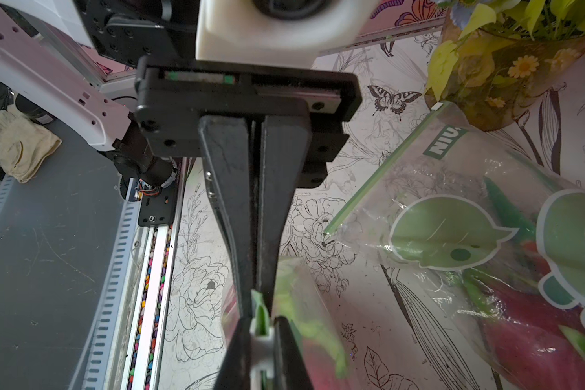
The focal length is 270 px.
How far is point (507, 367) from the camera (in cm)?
26.4
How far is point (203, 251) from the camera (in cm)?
45.5
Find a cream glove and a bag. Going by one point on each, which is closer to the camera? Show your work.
Cream glove: at (20, 141), depth: about 66.4 cm
Bag: at (523, 253), depth: about 26.4 cm
Depths: 26.4 < 66.4
Answer: bag
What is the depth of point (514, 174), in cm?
31.5
